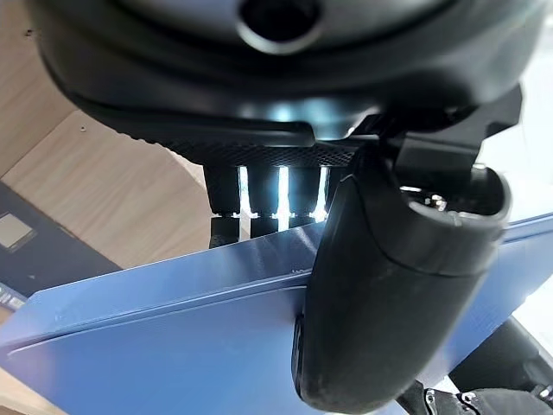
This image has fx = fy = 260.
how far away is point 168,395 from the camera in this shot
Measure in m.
0.122 meters.

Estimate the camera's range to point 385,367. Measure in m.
0.072 meters.

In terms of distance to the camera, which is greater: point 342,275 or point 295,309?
Point 295,309.

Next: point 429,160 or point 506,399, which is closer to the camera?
Point 429,160.

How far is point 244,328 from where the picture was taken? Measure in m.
0.098 meters.

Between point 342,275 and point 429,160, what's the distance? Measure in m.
0.032 meters.

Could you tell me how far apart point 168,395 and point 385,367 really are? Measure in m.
0.105 meters.

